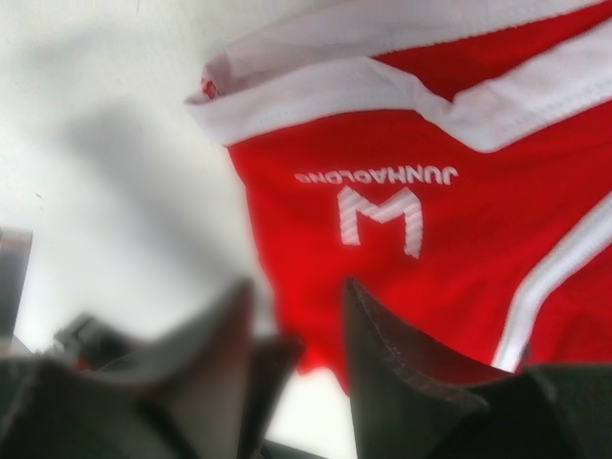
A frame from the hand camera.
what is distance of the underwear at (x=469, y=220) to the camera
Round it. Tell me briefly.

It's 15 cm away.

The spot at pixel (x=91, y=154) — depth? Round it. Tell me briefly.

The camera is 22 cm from the spot at pixel (x=91, y=154).

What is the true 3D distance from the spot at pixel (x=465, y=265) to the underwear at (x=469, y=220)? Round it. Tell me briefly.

It comes to 2 cm.

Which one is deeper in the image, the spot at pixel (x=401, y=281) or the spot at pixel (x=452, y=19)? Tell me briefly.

The spot at pixel (x=401, y=281) is more distant.

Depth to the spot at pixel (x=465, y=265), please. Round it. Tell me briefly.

Estimated at 17 cm.

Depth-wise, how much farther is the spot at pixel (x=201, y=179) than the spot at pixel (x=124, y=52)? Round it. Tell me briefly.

3 cm behind.

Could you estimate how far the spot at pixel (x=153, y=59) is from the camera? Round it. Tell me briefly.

Roughly 17 cm.

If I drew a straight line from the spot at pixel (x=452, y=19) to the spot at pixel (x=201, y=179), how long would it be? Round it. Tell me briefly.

Just about 13 cm.

